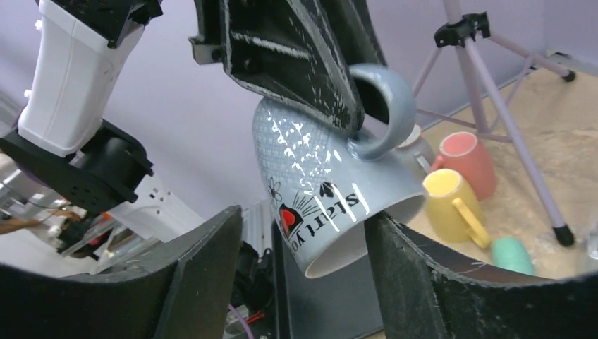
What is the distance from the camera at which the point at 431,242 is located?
0.319ft

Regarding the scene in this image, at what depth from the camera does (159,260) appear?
78 mm

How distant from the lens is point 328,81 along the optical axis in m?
0.118

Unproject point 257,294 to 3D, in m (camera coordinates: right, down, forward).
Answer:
(-0.086, 0.221, 0.561)

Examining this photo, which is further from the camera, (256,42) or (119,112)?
(119,112)

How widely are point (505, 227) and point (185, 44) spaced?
25.33 inches

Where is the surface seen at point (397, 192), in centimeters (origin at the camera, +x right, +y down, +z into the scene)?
(3.5, 0.7, 11.7)

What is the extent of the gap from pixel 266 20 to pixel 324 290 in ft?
1.645

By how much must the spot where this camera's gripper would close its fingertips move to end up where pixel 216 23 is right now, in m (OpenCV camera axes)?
(-0.044, -0.104, 0.009)

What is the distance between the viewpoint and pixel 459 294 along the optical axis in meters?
0.065

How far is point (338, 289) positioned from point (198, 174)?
17.49 inches

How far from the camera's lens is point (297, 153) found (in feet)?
0.431

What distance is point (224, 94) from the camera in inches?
25.77

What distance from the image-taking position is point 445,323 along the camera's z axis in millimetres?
71

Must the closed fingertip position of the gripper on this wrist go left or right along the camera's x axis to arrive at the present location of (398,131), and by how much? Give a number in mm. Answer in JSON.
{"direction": "right", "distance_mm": 35}

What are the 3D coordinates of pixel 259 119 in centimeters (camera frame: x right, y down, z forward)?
(-2.3, -2.8, 15.5)

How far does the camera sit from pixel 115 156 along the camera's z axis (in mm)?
375

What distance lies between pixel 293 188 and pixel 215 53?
3.44 inches

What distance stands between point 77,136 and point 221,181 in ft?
1.541

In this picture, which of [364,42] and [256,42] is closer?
[364,42]

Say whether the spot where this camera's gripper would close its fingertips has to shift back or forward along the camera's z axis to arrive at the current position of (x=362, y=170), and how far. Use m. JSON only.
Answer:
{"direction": "back", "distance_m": 0.029}

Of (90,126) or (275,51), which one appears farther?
(90,126)

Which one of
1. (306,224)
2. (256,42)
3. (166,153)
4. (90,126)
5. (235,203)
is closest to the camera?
(306,224)

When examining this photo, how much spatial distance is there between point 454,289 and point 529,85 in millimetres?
743

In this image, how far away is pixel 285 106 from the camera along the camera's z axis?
146 millimetres

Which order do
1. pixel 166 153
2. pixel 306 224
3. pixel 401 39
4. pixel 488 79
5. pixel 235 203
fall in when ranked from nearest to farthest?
pixel 306 224
pixel 488 79
pixel 401 39
pixel 166 153
pixel 235 203

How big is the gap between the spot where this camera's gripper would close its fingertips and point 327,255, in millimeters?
19
